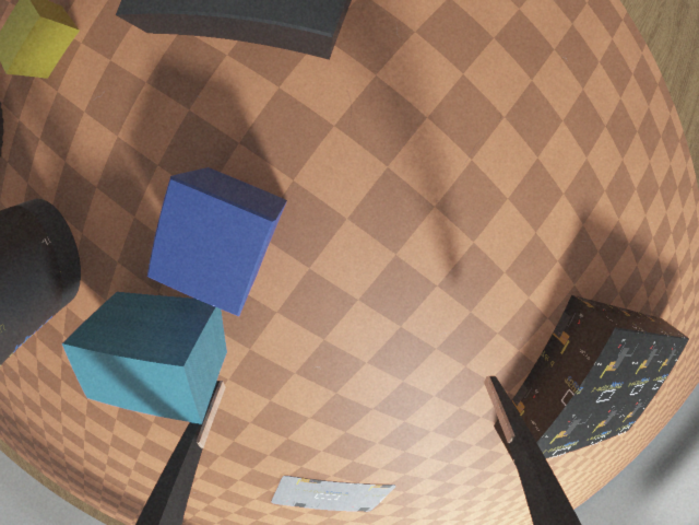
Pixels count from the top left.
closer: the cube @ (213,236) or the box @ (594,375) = the cube
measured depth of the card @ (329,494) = 7.2 inches
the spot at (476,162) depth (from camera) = 4.2 inches
